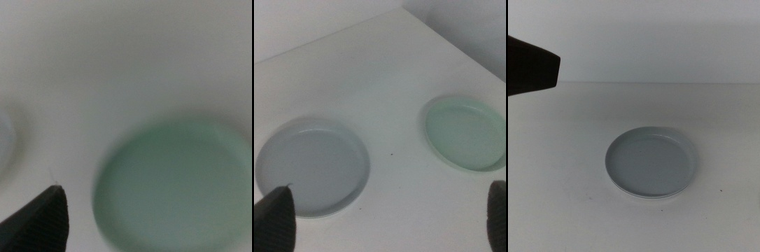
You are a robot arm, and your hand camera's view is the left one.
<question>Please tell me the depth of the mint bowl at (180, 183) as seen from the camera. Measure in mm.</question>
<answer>The camera is 357 mm from the mint bowl at (180, 183).</answer>
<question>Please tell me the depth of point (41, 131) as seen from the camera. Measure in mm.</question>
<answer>The camera is 469 mm from point (41, 131).</answer>
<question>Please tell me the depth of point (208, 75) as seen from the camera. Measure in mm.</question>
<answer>The camera is 446 mm from point (208, 75).</answer>
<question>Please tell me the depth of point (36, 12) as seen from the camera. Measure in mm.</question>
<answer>The camera is 594 mm from point (36, 12).</answer>
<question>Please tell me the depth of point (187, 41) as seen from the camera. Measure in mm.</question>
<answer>The camera is 501 mm from point (187, 41).</answer>
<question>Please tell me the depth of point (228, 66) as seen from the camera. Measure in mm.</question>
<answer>The camera is 446 mm from point (228, 66).</answer>
